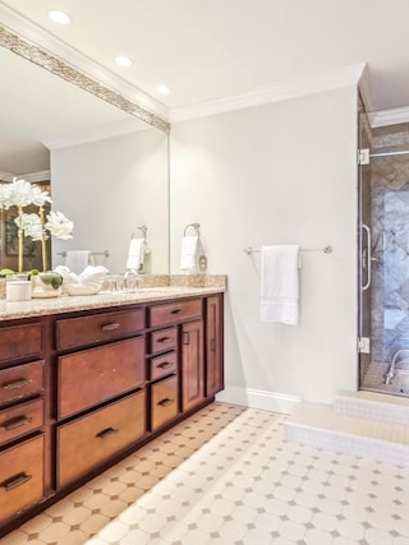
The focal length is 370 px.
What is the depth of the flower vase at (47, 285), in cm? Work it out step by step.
Edge pixels: (31, 282), (62, 282)
Real span ~ 17.0 cm
Span in pixels = 62 - 31 = 31 px
Depth = focal length * real span / span in pixels = 370 * 17.0 / 31 = 202.9 cm
